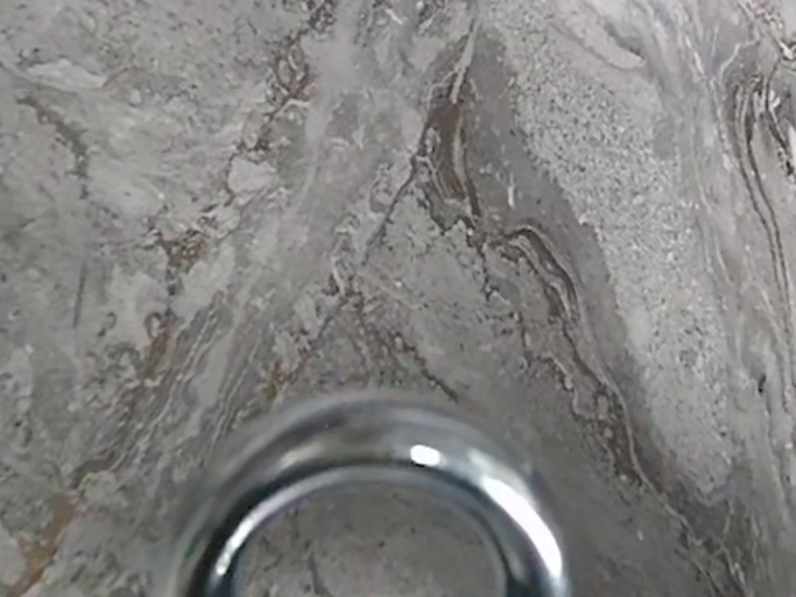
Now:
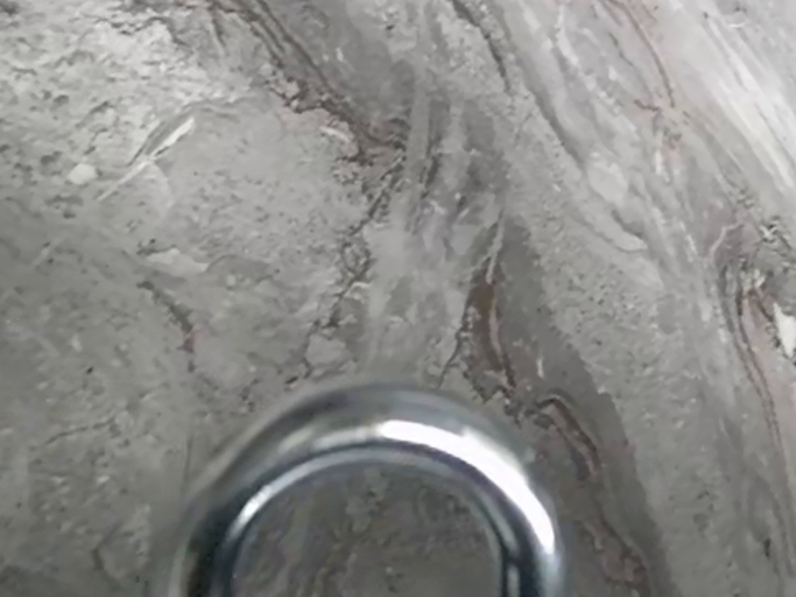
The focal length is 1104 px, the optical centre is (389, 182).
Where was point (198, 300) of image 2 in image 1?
[93, 118]
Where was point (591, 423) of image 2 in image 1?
[568, 255]
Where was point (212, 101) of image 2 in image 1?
out of view
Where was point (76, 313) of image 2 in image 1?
out of view
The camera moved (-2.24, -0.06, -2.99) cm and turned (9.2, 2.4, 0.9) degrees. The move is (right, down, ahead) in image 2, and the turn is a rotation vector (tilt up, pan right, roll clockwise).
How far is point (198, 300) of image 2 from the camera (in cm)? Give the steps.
In image 1: (93, 118)
Lens distortion: small
Corrected for the turn = (93, 118) rotated by (-9.2, -2.4, -0.9) degrees = (42, 301)
Shift in x = 42 - 198 = -156 px
Pixels from centre = 42 - 389 = -347 px
Depth = (focal length · move right - pixels from centre · move ahead) / shift = (1104 · (-2.24) - (-347) · (-2.99)) / (-156) = (-2472.96 - 1037.53) / (-156) = -3510.49 / (-156) = 22.5 cm
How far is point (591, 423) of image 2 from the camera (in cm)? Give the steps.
In image 1: (568, 255)
Lens distortion: small, but non-square pixels can throw off triangulation
Depth ≈ 32.2 cm
